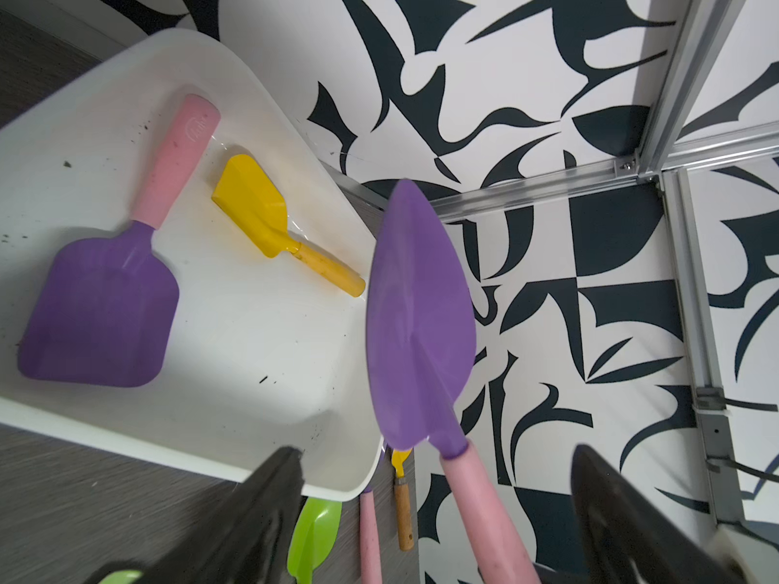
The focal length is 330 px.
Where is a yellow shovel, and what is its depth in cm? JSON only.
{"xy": [248, 197], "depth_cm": 29.3}
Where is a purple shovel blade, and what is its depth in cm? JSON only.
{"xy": [95, 337], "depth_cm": 19.8}
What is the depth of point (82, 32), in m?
0.235
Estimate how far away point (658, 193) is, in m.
0.509
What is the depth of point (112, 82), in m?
0.184
